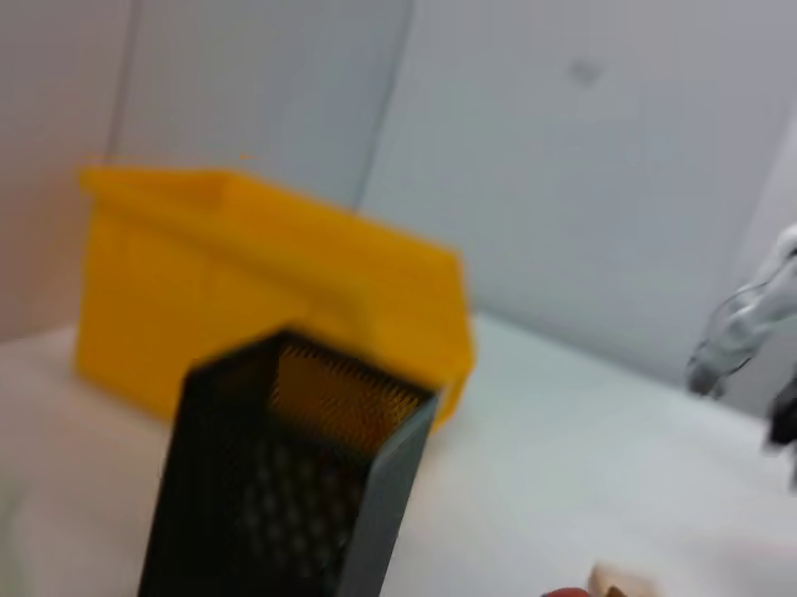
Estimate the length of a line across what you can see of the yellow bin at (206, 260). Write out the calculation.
True size ≈ 23.0 cm
Opposite edges: (84, 290), (466, 303)
Size in pixels = √((466 - 84)² + (303 - 290)²) = 382 px
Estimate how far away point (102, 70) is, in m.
0.47
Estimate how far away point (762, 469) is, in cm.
63.0
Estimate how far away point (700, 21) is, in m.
0.74
